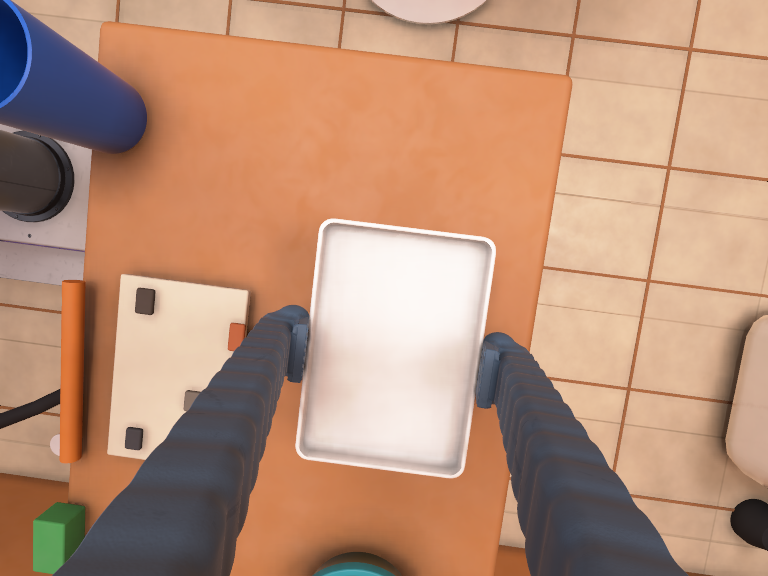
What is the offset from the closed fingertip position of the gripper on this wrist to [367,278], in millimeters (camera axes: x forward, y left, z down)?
(2, 18, -53)

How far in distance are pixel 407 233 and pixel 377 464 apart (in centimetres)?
16.4

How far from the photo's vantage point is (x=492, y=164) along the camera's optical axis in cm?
35.2

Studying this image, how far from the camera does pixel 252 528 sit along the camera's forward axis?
0.39m

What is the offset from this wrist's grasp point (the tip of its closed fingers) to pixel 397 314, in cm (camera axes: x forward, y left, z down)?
(0.4, -0.3, -2.7)

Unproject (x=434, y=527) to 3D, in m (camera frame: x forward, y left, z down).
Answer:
(0.379, -0.045, 0.214)

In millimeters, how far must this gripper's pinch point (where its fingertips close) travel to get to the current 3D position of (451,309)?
52

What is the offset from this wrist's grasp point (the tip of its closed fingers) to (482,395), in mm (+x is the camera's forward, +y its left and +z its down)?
(-35, -55, 21)

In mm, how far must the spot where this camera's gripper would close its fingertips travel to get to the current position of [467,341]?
54

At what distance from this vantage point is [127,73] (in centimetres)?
35.6

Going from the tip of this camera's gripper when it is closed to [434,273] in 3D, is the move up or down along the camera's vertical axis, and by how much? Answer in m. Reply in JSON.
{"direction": "up", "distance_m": 0.056}

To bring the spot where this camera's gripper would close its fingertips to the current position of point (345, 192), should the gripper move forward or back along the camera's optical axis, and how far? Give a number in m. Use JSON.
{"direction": "forward", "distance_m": 0.058}

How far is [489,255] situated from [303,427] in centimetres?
17.9

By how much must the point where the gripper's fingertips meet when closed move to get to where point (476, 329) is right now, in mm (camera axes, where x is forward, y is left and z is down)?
(-1, -59, -17)

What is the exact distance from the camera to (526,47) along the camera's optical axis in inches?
43.42

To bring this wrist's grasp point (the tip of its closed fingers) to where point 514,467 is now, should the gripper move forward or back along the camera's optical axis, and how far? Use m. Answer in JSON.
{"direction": "back", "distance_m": 0.138}

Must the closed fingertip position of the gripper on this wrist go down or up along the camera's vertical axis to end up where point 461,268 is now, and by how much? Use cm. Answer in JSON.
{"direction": "up", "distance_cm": 6.0}

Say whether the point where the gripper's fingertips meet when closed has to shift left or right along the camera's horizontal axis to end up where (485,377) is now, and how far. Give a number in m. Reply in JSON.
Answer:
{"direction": "right", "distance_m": 0.057}

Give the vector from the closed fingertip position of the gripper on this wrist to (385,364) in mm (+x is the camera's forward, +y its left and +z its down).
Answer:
(7, 5, 9)

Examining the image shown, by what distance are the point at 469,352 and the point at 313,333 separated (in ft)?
0.37
